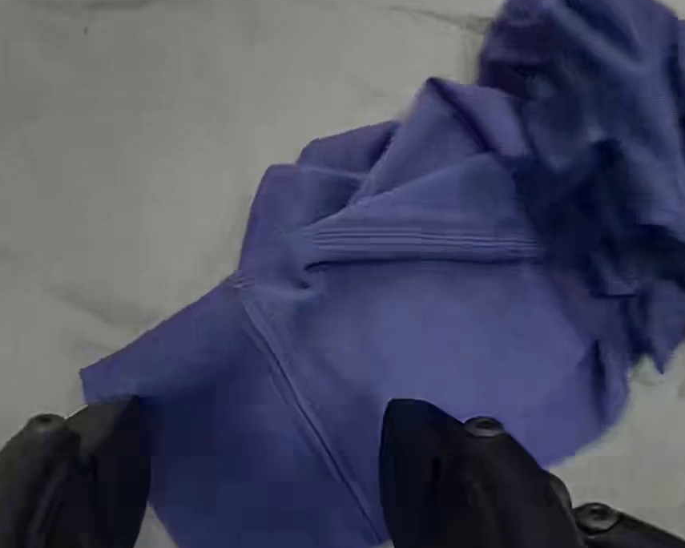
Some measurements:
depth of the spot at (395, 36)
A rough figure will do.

190 millimeters

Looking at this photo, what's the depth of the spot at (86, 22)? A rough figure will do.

137 millimeters

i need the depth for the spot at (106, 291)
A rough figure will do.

117 millimeters

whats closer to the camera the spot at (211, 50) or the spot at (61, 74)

the spot at (61, 74)

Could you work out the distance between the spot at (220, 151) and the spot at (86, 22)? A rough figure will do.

80 millimeters

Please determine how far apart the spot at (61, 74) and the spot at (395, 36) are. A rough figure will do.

146 millimeters

